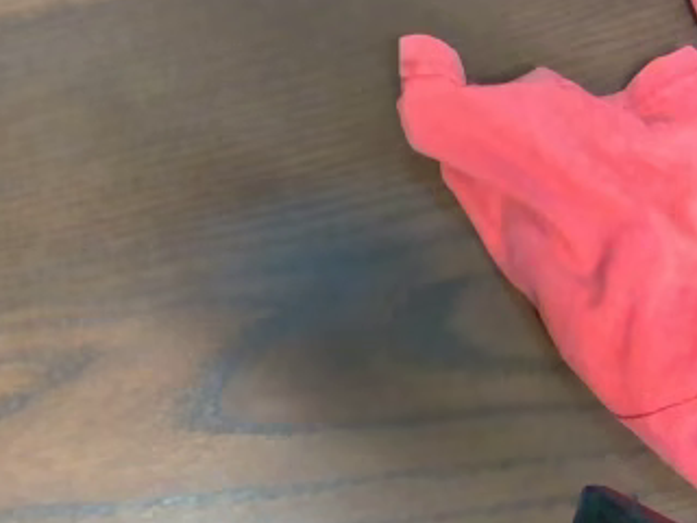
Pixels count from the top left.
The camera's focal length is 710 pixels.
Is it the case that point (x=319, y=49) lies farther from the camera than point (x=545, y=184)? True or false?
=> true
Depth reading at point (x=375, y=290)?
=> 30.3 cm
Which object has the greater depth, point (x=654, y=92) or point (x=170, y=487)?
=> point (x=654, y=92)
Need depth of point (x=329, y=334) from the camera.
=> 29.5 cm
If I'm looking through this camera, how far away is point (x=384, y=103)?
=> 33.3 cm
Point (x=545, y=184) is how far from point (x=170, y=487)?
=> 18.9 cm
